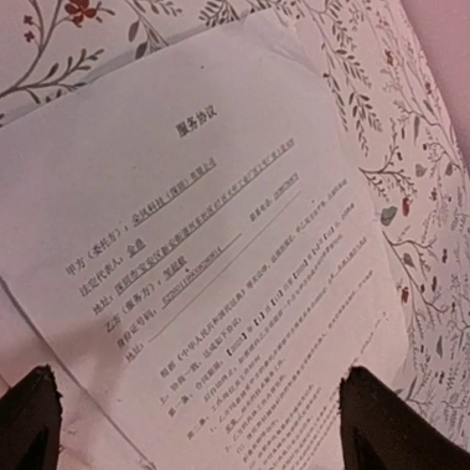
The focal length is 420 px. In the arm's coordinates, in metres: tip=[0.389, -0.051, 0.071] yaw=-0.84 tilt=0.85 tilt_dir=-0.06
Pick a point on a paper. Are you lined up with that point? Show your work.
Paper: at (172, 223)
Where the gripper would land if lowered straight down: (82, 333)
Offset right in the picture: about 0.041 m
Offset up in the picture: about 0.041 m
Picture right, in the arm's axes = (cos(yaw), sin(yaw)) = (cos(-0.84), sin(-0.84)) = (0.667, -0.745)
Picture up, in the arm's axes = (-sin(yaw), cos(yaw)) = (0.745, 0.667)
Move = offset right * picture right + offset up * picture up = 0.041 * (0.667, -0.745) + 0.041 * (0.745, 0.667) = (0.058, -0.003) m
Target = tip + move = (0.389, -0.051) + (0.058, -0.003) = (0.447, -0.054) m
Distance to move = sqrt(0.058^2 + (-0.003)^2) = 0.058 m
Lined up (within 0.02 m)? 0.058 >= 0.02, so no
